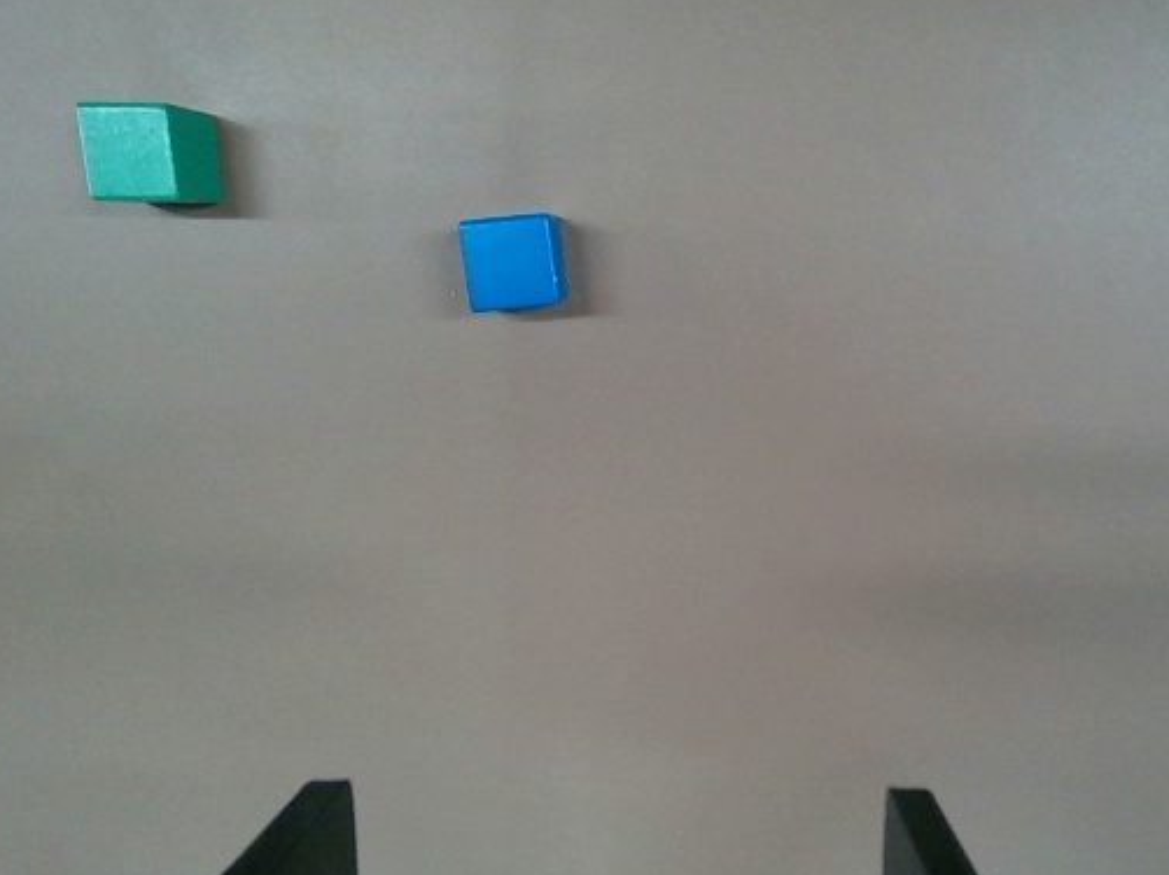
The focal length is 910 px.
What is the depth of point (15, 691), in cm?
61.5
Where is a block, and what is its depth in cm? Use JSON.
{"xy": [148, 150], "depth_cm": 47.7}
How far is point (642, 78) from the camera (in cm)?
51.5
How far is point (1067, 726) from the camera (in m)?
0.620
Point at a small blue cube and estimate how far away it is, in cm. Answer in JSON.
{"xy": [509, 253], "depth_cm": 49.2}
